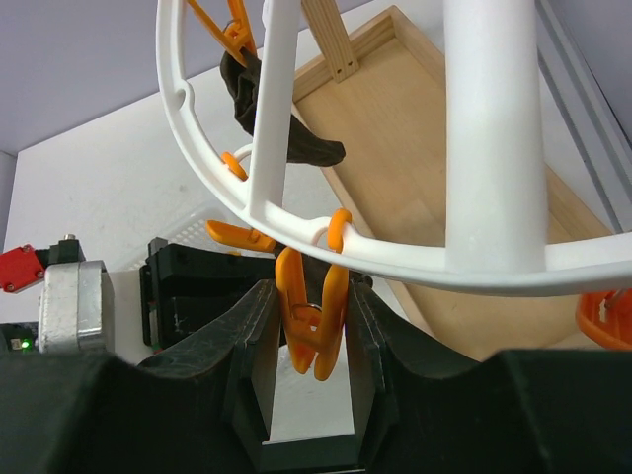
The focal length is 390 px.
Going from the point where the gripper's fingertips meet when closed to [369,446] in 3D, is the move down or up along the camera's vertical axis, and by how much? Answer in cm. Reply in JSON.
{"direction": "down", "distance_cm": 1.9}

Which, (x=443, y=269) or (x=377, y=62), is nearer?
(x=443, y=269)

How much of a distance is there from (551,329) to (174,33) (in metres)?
0.486

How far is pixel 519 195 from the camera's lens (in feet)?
0.278

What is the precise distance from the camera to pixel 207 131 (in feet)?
2.464

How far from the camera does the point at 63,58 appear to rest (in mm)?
740

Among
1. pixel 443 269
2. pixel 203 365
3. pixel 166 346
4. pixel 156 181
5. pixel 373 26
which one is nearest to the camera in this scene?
pixel 203 365

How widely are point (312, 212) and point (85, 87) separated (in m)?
0.589

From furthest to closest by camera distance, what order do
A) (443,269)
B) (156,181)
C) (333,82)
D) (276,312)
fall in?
(156,181) → (333,82) → (276,312) → (443,269)

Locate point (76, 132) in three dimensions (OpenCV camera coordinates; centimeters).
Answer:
(-55.4, -24.0, 89.7)

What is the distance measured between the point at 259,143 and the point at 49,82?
34.97 inches

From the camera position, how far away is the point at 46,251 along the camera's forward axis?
0.182 m

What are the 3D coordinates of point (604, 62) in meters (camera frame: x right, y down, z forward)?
(0.400, -0.238, 0.529)

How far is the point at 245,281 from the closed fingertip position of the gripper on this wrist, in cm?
10.1

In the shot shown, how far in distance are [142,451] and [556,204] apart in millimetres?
534

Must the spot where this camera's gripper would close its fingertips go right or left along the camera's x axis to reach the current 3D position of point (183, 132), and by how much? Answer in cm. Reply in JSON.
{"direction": "left", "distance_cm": 4.8}

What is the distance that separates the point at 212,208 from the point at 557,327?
0.464 metres

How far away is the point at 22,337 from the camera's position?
21.5cm

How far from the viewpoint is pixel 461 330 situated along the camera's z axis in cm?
48.6

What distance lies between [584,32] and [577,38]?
0.053 feet

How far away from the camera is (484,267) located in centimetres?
8.6

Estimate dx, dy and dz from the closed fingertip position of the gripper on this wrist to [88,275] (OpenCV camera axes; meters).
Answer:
(-0.098, -0.001, 0.023)

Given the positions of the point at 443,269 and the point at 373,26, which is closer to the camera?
the point at 443,269

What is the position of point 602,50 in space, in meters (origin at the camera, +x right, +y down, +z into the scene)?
(0.396, -0.254, 0.528)

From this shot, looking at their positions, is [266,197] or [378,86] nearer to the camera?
[266,197]

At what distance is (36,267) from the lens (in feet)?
0.580

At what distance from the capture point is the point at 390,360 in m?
0.075
